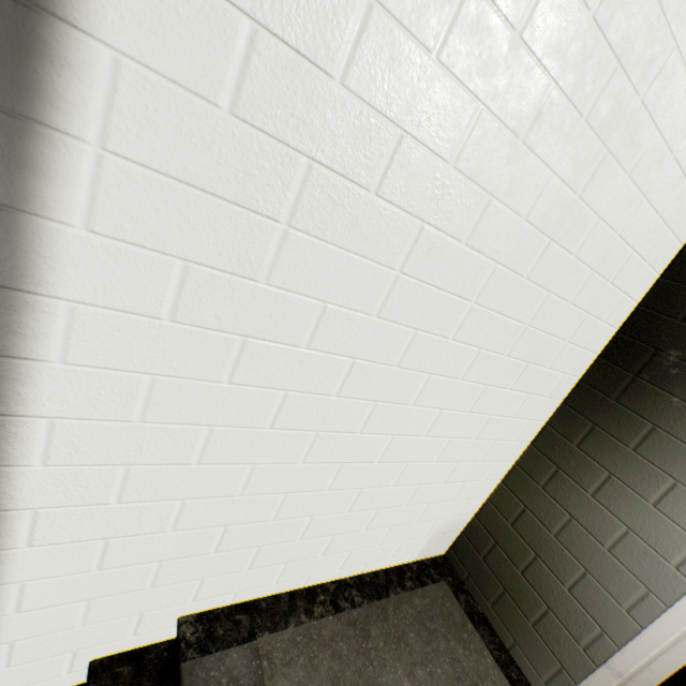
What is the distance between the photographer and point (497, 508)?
2.29 metres

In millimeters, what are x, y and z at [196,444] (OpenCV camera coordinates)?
(-474, 328, 1110)

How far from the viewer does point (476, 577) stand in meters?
2.32

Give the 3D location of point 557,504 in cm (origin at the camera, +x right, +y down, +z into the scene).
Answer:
(126, 95, 201)

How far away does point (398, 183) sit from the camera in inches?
37.6

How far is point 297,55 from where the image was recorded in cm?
72

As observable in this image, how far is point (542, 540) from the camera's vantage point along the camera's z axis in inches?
80.3

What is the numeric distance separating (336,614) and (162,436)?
150 cm

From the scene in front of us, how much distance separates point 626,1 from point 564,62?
23cm

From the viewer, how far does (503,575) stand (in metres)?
2.19

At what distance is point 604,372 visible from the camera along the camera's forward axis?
6.39 ft

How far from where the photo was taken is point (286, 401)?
118 centimetres

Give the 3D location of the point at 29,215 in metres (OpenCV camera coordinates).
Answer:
(-0.61, -0.25, 0.67)

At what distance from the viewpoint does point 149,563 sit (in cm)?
129

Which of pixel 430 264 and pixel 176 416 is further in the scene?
pixel 430 264

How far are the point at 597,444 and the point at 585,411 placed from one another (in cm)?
19

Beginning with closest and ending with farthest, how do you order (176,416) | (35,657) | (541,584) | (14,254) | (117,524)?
(14,254), (176,416), (117,524), (35,657), (541,584)

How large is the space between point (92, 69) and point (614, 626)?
2.84 m

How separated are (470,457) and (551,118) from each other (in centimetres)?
162

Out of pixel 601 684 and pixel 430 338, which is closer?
pixel 430 338

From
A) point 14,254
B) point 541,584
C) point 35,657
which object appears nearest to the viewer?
point 14,254

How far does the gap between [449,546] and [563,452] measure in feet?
3.63
